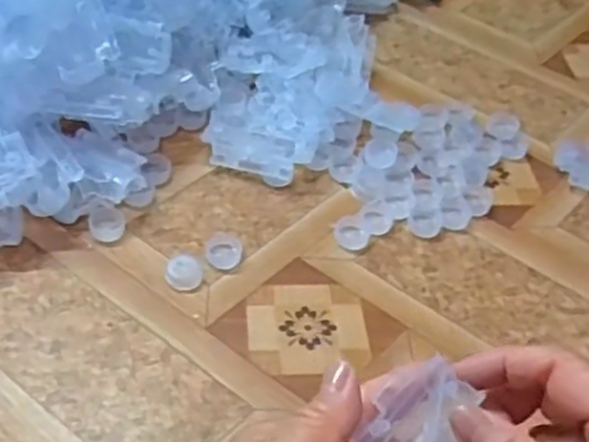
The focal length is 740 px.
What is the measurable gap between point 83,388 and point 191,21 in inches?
9.97

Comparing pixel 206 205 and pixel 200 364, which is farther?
pixel 206 205

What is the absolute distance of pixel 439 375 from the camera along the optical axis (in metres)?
0.302

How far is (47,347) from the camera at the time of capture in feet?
1.194

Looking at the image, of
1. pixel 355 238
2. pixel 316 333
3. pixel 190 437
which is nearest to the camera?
pixel 190 437

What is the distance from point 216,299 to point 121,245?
0.065 meters

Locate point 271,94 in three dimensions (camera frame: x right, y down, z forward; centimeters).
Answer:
(-1.6, -8.4, 49.6)

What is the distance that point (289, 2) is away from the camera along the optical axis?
1.791ft

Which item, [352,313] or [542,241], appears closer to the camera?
[352,313]

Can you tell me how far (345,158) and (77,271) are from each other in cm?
18.7

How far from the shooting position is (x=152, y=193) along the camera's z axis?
17.46 inches

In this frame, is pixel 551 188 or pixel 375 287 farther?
pixel 551 188

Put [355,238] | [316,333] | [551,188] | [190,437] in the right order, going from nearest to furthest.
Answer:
1. [190,437]
2. [316,333]
3. [355,238]
4. [551,188]

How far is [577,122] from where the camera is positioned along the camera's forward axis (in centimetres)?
55.9

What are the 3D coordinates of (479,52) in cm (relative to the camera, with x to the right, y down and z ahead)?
(14.3, -13.1, 60.4)

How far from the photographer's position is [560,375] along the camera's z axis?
29.1 centimetres

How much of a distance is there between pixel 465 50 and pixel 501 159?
130 millimetres

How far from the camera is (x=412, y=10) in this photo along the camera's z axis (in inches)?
24.64

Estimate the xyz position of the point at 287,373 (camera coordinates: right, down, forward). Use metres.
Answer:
(-0.004, 0.077, 0.374)

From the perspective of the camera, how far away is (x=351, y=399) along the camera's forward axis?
0.271 metres

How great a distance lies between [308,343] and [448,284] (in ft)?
0.309

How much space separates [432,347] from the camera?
0.402 meters

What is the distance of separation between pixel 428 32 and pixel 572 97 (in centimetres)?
11.9
